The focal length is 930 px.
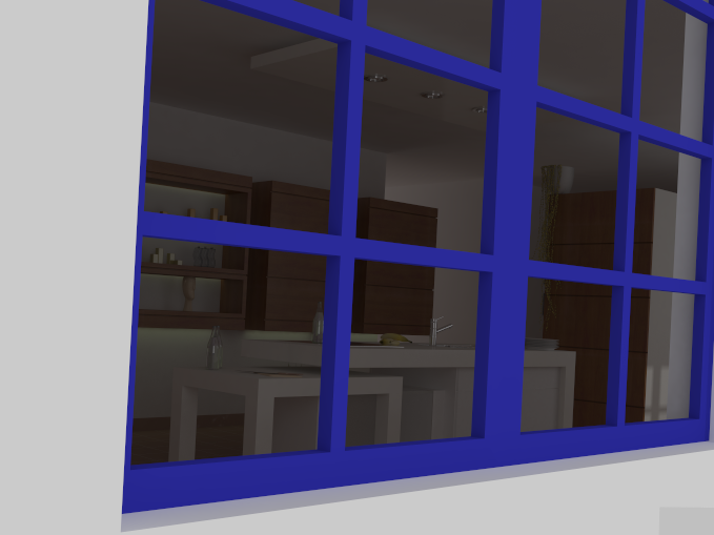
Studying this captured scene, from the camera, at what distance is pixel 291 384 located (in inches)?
179

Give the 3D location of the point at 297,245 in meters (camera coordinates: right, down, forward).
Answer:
(-0.09, -0.03, 1.39)

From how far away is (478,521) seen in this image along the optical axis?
157 cm

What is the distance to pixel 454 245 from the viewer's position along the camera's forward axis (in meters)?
10.4

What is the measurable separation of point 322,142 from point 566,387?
10.9 feet

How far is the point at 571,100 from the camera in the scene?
190 centimetres

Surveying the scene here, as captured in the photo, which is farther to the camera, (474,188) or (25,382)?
(474,188)

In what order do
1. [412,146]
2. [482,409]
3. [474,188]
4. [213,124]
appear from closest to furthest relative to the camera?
[482,409], [213,124], [412,146], [474,188]

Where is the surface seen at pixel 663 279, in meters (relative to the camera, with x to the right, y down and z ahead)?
(0.70, 0.03, 2.16)

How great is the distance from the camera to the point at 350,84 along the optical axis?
1.47 metres

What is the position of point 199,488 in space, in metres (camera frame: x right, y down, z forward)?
(-0.22, 0.30, 1.27)

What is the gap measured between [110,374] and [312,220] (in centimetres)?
666

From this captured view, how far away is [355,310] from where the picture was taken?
27.0 ft

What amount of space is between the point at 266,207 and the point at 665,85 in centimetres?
314

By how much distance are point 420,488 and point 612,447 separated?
0.70 m

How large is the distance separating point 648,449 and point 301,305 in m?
5.64

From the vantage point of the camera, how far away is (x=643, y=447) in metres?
2.11

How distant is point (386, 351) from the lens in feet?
16.3

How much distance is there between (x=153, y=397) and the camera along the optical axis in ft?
23.2

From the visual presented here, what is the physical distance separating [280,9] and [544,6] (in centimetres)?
345

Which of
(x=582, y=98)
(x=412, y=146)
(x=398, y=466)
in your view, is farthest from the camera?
(x=412, y=146)

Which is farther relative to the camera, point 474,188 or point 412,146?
point 474,188

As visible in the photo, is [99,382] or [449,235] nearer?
[99,382]
